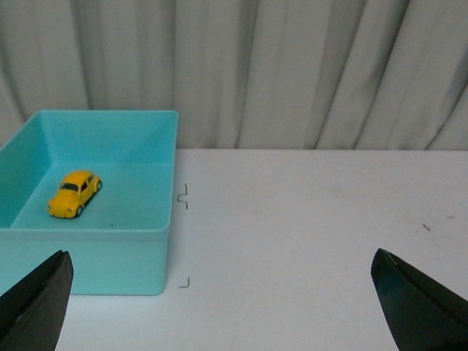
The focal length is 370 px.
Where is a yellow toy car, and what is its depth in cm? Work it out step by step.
Position in the image: (78, 188)
Edge pixels: (56, 216), (91, 171)
Size in the image = sqrt((91 - 56)^2 + (216 - 171)^2) = 57 px
True size: about 8.3 cm
Distance from the camera = focal length * true size / size in the image = 370 * 8.3 / 57 = 53.9 cm
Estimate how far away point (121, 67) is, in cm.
59.7
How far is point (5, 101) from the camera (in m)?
0.619
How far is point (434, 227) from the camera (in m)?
0.525
